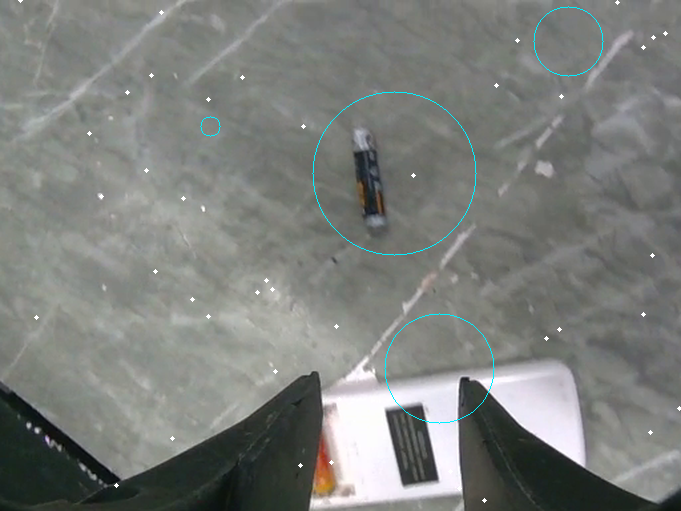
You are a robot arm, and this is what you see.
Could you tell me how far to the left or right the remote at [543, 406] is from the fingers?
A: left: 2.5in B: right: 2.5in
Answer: B: right: 2.5in
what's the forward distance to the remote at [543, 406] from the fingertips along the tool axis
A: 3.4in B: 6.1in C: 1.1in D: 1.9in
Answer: D: 1.9in
